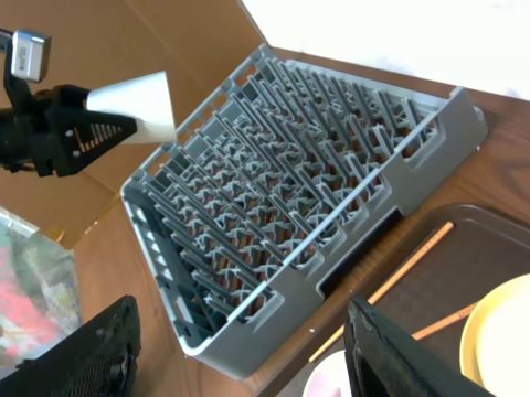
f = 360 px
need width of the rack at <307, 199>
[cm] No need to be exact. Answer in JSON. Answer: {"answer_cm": 49}
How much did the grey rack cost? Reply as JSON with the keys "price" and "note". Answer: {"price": null, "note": "I can't tell what the rack cost from a photo."}
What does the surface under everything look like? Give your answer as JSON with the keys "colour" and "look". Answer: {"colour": "brown", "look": "wood-like"}
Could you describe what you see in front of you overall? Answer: A large grey rack with rows of prongs takes up the middle of my view, with a dark tray beside it holding thin sticks and a rounded yellow and white item. At the upper left, a black mechanical gripper is next to a white object, and there is something like a crinkly clear plastic bag at the left edge.
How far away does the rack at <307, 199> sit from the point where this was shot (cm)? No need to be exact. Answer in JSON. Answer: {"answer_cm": 57}
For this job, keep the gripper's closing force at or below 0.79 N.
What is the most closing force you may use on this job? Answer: 0.79 N
